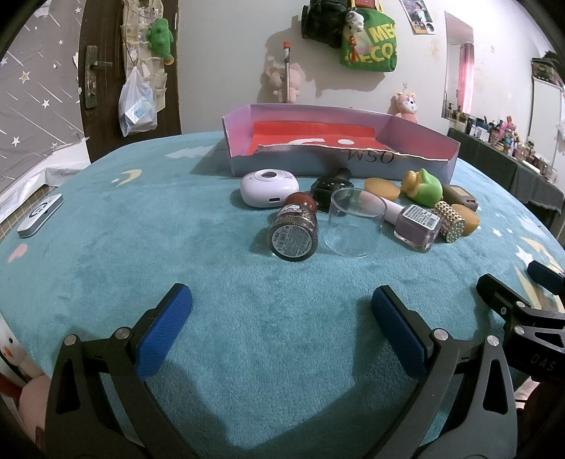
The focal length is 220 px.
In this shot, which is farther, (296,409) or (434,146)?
(434,146)

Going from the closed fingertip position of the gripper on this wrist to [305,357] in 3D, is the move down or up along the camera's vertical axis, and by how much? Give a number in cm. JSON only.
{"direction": "down", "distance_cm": 2.4}

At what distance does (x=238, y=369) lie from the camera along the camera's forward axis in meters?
0.078

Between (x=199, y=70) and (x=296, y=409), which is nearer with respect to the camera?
(x=296, y=409)

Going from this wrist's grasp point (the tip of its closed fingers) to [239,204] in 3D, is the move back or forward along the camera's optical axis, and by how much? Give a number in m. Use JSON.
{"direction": "forward", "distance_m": 0.059}

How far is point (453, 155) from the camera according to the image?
0.220 m

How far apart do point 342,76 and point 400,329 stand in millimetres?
1326

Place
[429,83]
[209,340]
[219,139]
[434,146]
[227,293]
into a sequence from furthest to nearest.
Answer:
[429,83] → [219,139] → [434,146] → [227,293] → [209,340]

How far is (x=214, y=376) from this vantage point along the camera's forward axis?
74 millimetres

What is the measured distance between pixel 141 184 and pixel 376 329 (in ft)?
0.929

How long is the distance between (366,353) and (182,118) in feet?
4.861

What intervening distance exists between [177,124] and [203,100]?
220mm

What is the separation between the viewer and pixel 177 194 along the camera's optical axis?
20.8cm

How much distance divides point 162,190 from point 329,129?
335 mm

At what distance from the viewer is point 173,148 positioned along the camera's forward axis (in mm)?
372

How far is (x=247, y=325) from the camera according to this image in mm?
97

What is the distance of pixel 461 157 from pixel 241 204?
149.1cm

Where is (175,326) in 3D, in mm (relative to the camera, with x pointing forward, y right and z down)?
(85, -49, 47)

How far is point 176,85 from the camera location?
1026mm

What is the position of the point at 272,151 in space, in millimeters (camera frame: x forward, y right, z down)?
(212, -8, -74)

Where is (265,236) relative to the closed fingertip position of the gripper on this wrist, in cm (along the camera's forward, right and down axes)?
(2.3, -1.0, -2.7)

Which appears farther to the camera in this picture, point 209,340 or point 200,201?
point 200,201

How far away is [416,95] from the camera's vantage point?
997 mm

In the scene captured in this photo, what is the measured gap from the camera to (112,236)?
0.148 meters

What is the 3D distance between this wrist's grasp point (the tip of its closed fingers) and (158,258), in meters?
0.084

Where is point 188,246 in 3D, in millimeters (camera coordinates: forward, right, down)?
(143, -64, 15)

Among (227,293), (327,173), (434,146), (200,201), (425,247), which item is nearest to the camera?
(227,293)
